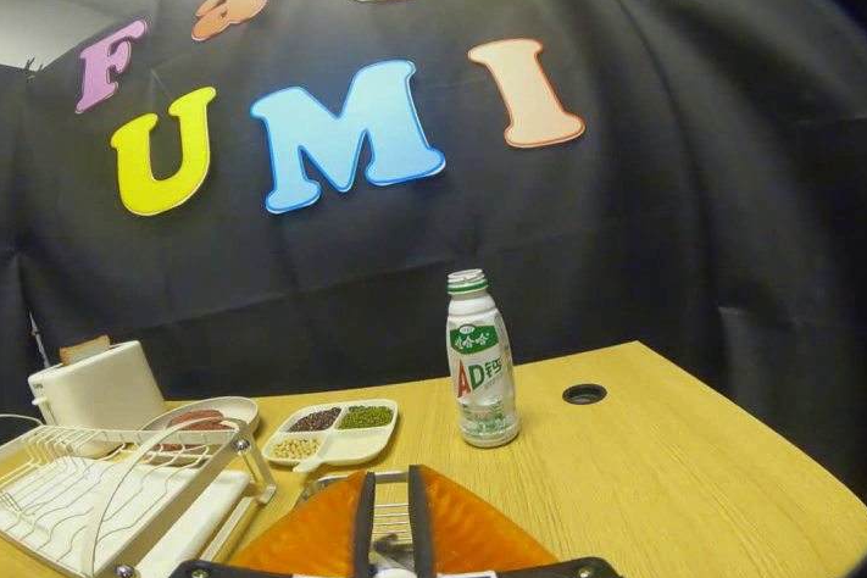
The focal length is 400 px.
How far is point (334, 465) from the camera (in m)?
0.383
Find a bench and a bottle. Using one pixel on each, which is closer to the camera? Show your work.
Bench: at (679, 467), depth ≈ 24.5 cm
Bottle: at (482, 360), depth ≈ 35.6 cm
Compare the depths: 24.5 < 35.6
Answer: bench
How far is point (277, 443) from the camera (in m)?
0.439
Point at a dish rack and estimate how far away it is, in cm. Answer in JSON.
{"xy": [94, 488], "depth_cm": 33.1}
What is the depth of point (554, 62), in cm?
60.2
